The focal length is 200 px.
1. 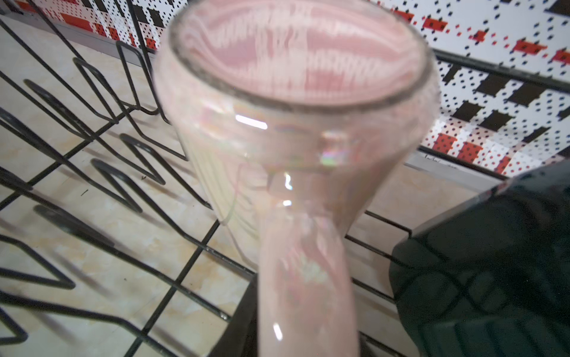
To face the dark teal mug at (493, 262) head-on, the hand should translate 3.3 inches right and 0.8 inches up.
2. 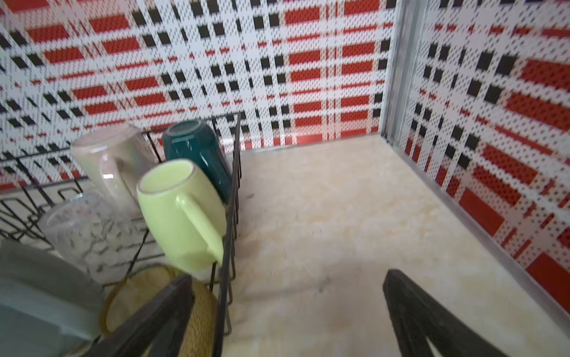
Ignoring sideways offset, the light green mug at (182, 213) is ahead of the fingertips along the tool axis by 3.9 inches.
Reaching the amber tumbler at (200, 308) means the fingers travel 2.8 inches left, 3.1 inches down and 1.5 inches forward.
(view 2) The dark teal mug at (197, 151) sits 10.6 inches from the camera.
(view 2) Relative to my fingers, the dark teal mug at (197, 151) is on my left.
